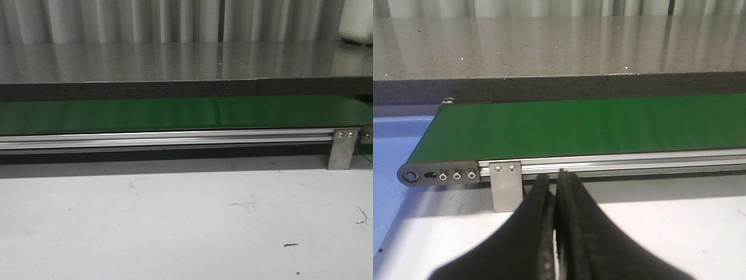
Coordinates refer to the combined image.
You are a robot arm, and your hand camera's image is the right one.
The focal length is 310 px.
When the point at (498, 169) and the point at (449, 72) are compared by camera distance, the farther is the point at (449, 72).
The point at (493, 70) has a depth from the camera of 20.4 inches.
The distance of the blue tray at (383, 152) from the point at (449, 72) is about 6.3 inches.
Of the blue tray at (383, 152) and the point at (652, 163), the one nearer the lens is the point at (652, 163).
